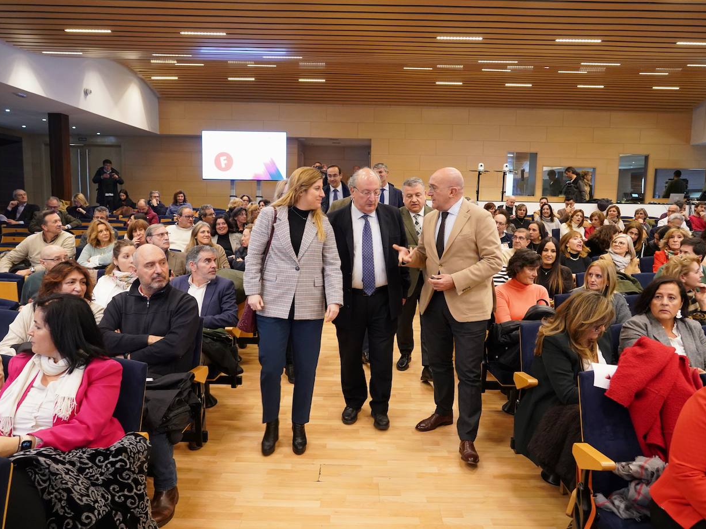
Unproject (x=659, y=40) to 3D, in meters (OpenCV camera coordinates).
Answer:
(4.92, -3.60, 8.69)

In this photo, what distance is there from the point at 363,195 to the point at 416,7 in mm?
5162

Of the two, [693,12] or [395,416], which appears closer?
[395,416]

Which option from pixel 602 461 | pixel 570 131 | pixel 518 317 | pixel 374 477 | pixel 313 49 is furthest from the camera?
pixel 570 131

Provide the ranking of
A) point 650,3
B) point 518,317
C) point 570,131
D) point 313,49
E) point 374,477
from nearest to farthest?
point 374,477
point 518,317
point 650,3
point 313,49
point 570,131

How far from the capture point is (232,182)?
1332 cm

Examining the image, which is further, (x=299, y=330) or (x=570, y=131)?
(x=570, y=131)

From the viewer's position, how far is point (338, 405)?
381 centimetres

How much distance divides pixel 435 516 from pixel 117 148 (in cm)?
1581

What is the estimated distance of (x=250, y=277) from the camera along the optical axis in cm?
300

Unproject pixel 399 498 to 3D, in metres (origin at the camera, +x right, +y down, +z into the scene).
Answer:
(0.23, 1.15, 2.68)

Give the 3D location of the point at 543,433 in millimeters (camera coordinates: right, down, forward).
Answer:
(865, 766, 2457)

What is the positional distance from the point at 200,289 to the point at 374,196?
1.38m

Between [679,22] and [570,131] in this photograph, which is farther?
[570,131]

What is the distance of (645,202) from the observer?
13.7 m

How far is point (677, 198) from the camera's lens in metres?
13.0

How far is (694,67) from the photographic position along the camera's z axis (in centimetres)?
1077

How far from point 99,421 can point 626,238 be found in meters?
4.42

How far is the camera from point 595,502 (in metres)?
1.99

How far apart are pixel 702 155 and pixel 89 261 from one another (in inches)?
624

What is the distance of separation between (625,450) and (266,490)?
5.47 feet

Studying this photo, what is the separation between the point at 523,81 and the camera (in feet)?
39.8

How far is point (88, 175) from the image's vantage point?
16.3m
